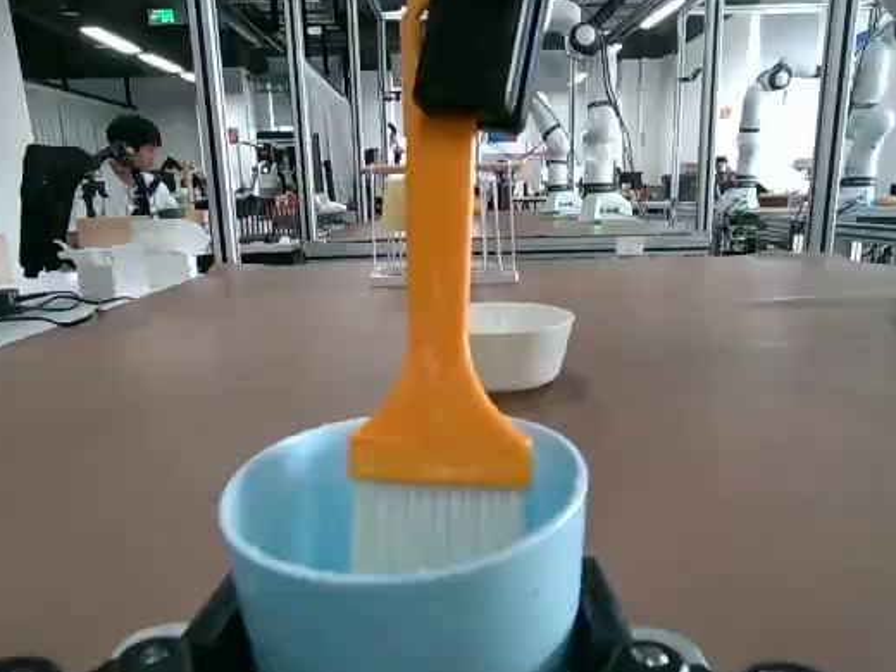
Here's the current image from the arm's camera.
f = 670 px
move to the brush located at (435, 373) in tool frame: Right by 4 mm, up by 52 mm, back by 20 mm
claw tip to the blue cup located at (404, 622) distance: 56 mm
